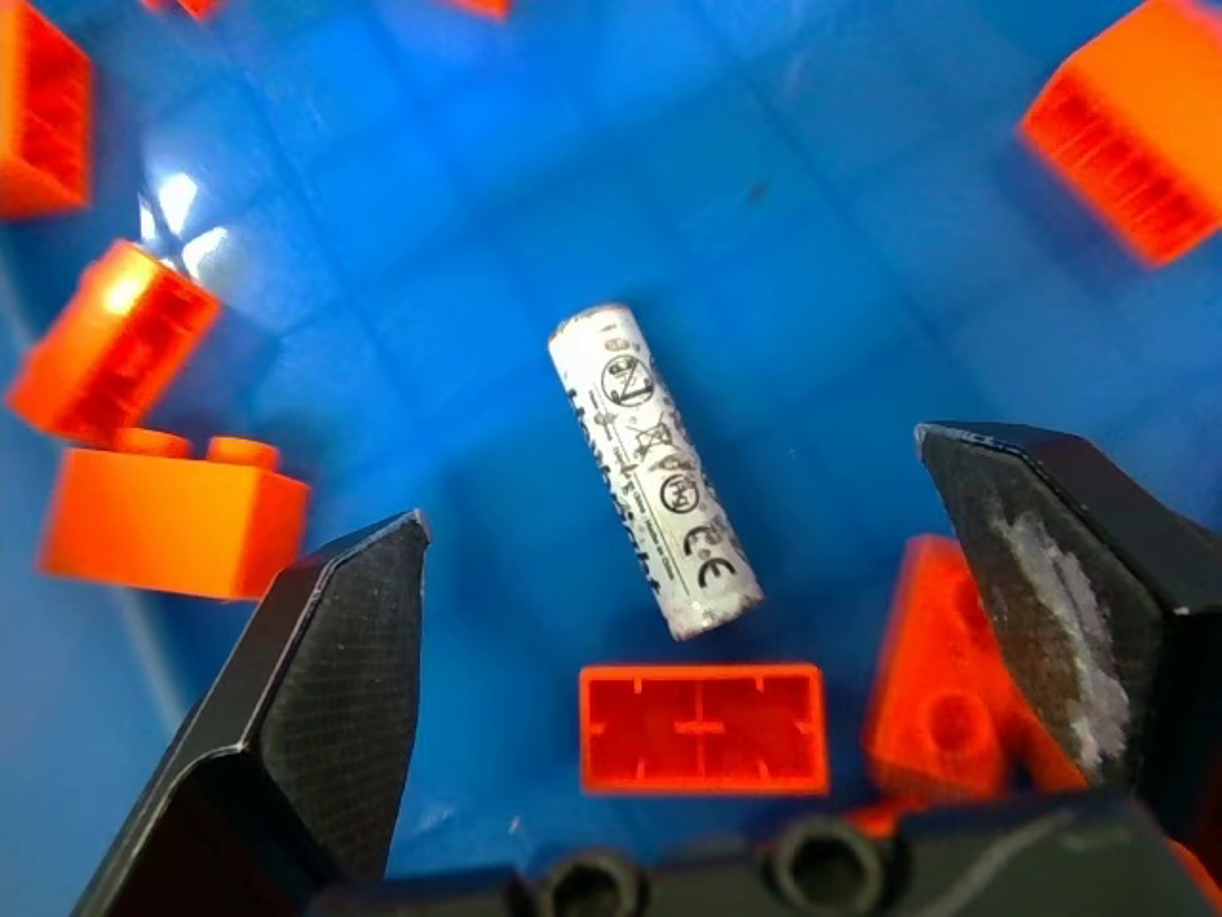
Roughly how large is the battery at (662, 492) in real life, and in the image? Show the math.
Real span ≈ 5.3 cm
Edges: (580, 312), (722, 623)
Span in the image = √((722 - 580)² + (623 - 312)²) = 342 px
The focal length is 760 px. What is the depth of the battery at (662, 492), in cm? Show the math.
Distance = focal length × real span / span in the image = 760 × 5.3 / 342 = 11.8 cm
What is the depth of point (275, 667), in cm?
6.7
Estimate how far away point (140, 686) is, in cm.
12.4
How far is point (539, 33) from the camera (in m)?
0.146
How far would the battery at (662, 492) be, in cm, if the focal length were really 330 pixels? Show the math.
Distance = focal length × real span / span in the image = 330 × 5.3 / 342 = 5.1 cm
